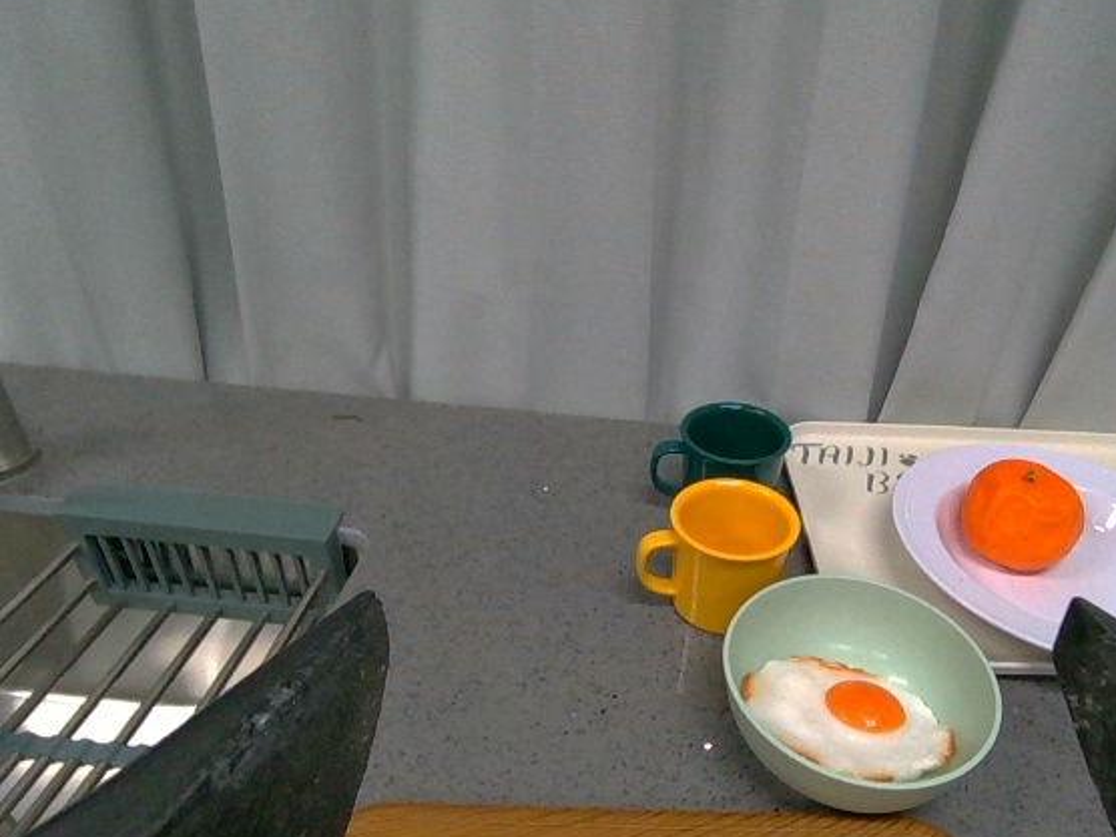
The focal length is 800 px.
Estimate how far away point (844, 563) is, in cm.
54.8
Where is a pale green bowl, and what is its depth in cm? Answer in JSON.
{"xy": [858, 623], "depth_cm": 44.6}
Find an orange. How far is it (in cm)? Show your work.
Position in the image: (1024, 512)
Opposite edges: (997, 564), (1046, 467)
Apparent span = √((1046 - 997)² + (564 - 467)²) = 109 px
Physical span ≈ 7.2 cm
Distance = focal length · physical span / apparent span = 800 · 7.2 / 109 = 52.8 cm
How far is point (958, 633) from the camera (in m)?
0.414
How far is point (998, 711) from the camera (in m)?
0.370
